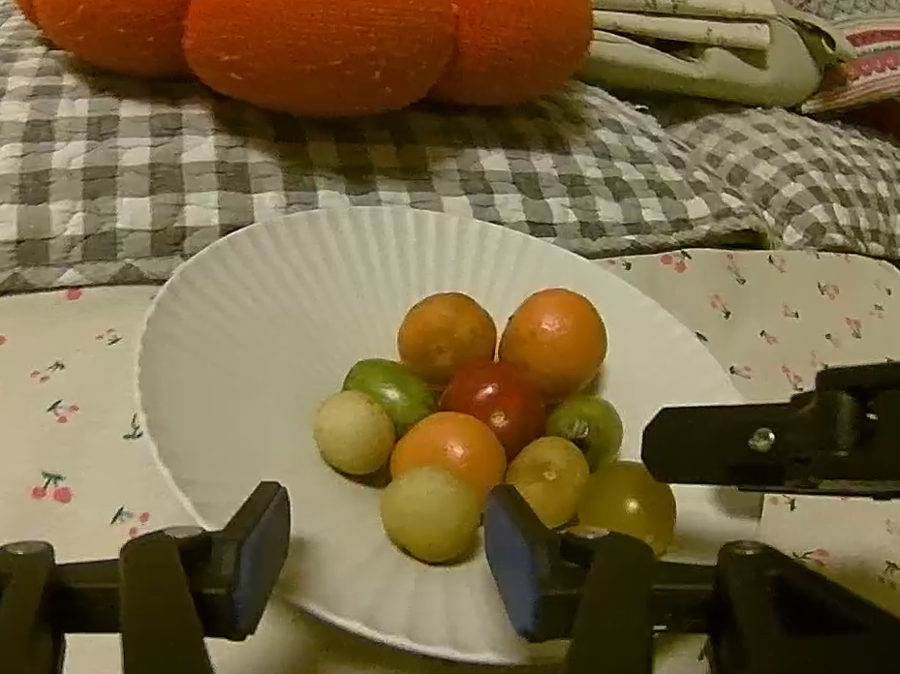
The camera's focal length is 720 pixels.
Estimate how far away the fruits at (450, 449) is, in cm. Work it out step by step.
Actual span ~ 3.3 cm
Opposite edges: (396, 444), (505, 454)
Apparent span = sqrt((505 - 396)**2 + (454 - 444)**2) = 109 px
Depth = focal length * actual span / apparent span = 720 * 3.3 / 109 = 21.8 cm
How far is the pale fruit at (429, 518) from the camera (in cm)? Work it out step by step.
Actual span ~ 2.7 cm
Opposite edges: (423, 563), (438, 465)
Apparent span = sqrt((438 - 423)**2 + (563 - 465)**2) = 99 px
Depth = focal length * actual span / apparent span = 720 * 2.7 / 99 = 19.6 cm
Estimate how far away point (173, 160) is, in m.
0.313
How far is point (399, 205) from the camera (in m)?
0.337
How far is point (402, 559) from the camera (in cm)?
19.2
